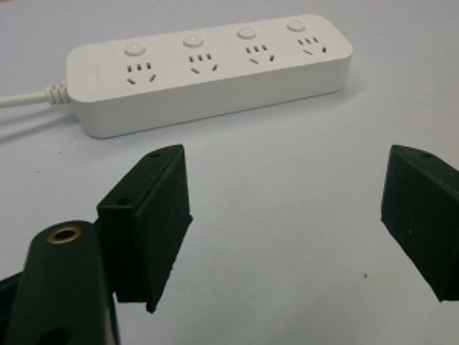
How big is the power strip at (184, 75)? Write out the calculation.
Actual size ~ 19.9 cm
Edge pixels: (68, 95), (351, 48)
Size in the image = sqrt((351 - 68)**2 + (95 - 48)**2) = 287 px
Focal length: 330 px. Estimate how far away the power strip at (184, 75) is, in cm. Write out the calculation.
Distance from the camera = focal length * actual size / size in the image = 330 * 19.9 / 287 = 22.9 cm
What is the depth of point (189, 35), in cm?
24.8
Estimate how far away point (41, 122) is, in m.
0.234
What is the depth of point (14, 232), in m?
0.183
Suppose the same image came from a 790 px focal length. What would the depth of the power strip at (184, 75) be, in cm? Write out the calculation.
Distance from the camera = focal length * actual size / size in the image = 790 * 19.9 / 287 = 54.8 cm
